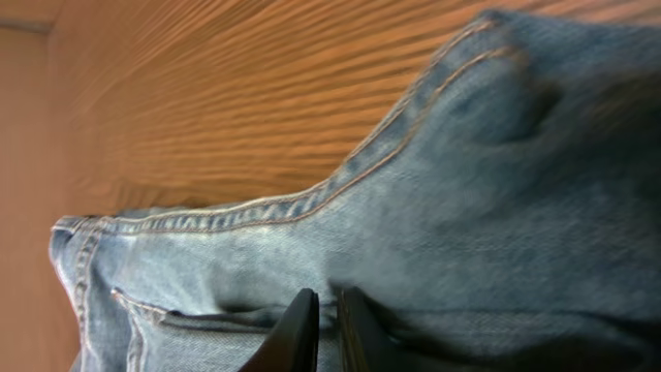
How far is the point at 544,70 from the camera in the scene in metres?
0.067

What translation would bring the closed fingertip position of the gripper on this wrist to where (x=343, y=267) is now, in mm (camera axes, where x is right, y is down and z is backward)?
(5, -9, -8)

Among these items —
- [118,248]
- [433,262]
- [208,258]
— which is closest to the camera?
[433,262]

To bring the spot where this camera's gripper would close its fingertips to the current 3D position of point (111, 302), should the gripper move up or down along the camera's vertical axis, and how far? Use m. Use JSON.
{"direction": "down", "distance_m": 0.042}

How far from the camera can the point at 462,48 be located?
0.258ft

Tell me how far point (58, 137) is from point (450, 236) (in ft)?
2.053

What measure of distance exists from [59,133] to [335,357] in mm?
597

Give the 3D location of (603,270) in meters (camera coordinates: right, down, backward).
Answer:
(0.052, 0.016, -0.062)

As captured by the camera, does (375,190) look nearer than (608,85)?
No

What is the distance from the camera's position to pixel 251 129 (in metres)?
0.144

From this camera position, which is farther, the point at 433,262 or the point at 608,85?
the point at 433,262

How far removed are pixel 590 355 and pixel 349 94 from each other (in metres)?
0.086

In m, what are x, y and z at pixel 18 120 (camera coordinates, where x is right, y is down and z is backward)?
(-0.565, -0.117, -0.606)

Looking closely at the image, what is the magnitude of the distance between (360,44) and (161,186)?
0.557 feet

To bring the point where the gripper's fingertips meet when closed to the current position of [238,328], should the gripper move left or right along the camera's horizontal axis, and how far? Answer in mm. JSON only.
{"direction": "left", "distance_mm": 37}

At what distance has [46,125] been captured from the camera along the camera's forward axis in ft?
1.984

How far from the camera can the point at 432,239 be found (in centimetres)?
8.4

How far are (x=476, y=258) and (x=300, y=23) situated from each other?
0.323 feet

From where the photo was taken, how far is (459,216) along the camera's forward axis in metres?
0.079

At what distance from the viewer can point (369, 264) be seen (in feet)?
0.318

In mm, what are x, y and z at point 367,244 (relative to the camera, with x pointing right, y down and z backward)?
(11, 17, -96)

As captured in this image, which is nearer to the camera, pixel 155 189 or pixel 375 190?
pixel 375 190

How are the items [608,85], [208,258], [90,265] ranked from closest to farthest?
[608,85] < [208,258] < [90,265]

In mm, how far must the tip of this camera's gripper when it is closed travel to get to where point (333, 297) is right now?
12

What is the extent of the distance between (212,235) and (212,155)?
45 mm

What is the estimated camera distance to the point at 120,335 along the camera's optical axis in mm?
213

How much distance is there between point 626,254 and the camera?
6.0 centimetres
